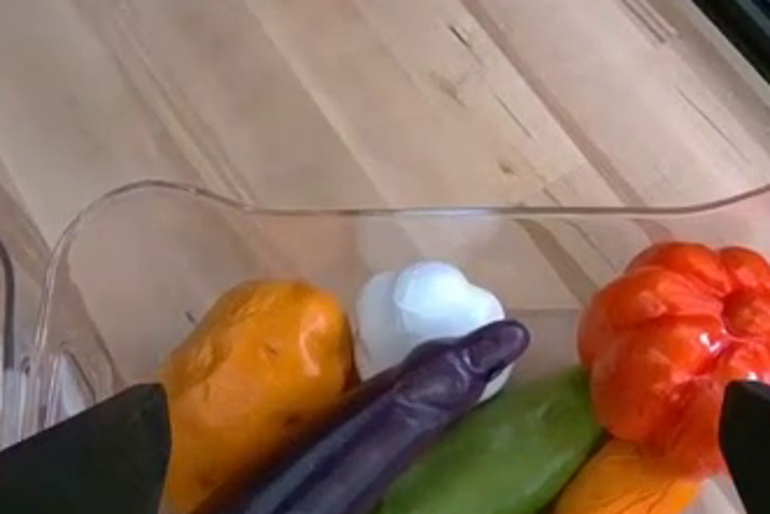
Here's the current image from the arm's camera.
gap fingertips the cucumber at column 445, row 505 = 6.2 inches
forward gap from the fingertips along the gripper's pointing direction to the orange-red pumpkin at column 713, row 340 = 4.3 inches
hand-frame displacement to the purple eggplant at column 331, row 480 = 1.1 inches to the left, 3.0 inches down and 3.7 inches forward
gripper lateral delta to the orange-red pumpkin at column 713, row 340 = 3.4 inches to the right
